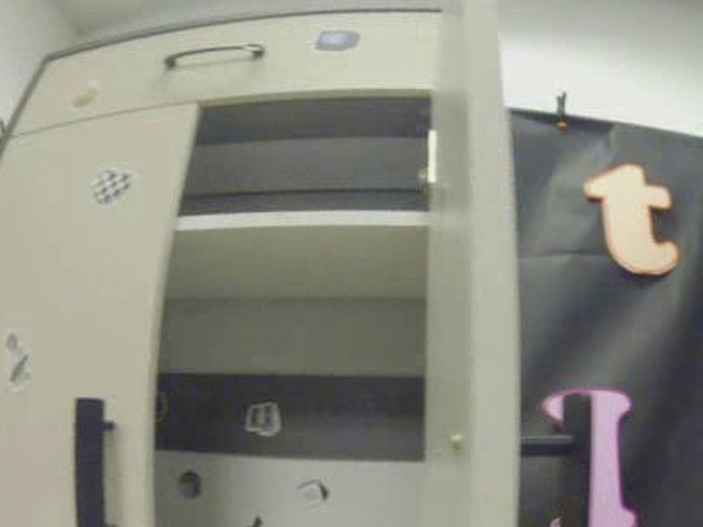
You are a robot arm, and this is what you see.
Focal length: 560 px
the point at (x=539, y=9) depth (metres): 1.34
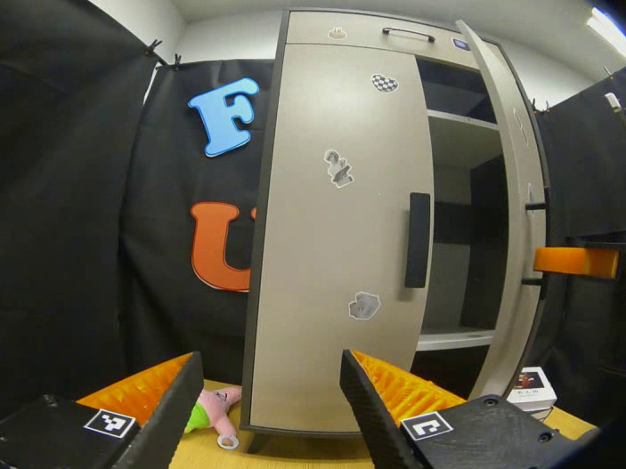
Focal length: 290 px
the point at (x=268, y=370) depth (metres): 0.37
